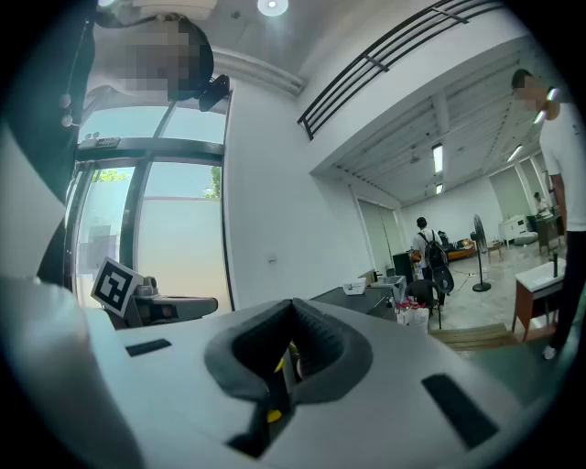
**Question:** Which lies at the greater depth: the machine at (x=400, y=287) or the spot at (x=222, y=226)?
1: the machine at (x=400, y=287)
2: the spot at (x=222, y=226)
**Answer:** 1

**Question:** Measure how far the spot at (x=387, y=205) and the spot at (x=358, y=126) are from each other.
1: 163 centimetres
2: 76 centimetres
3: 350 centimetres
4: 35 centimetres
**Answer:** 3

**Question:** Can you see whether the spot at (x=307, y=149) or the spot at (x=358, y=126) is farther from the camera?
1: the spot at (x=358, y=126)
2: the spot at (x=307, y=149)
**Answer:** 2

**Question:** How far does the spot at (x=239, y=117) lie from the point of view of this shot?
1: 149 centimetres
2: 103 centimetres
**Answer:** 1

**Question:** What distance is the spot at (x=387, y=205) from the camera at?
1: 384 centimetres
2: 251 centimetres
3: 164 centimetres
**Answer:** 1

